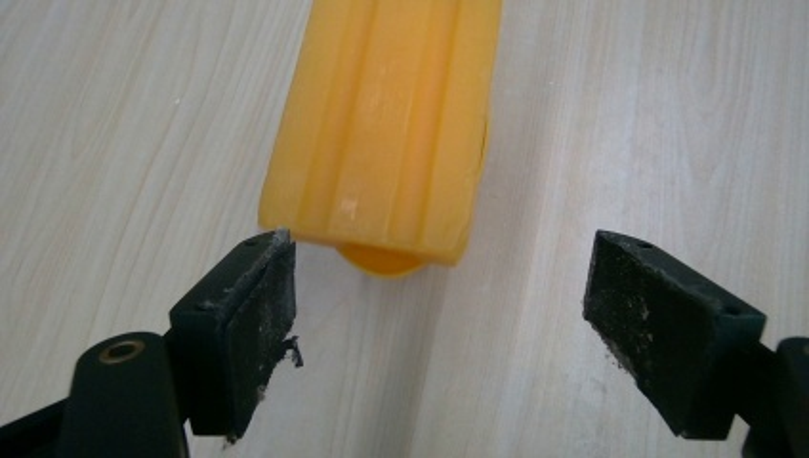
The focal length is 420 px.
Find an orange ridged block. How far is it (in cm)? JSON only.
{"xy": [369, 193], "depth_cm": 13.5}
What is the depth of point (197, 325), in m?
0.06
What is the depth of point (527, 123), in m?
0.23
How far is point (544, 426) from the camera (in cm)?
19.3
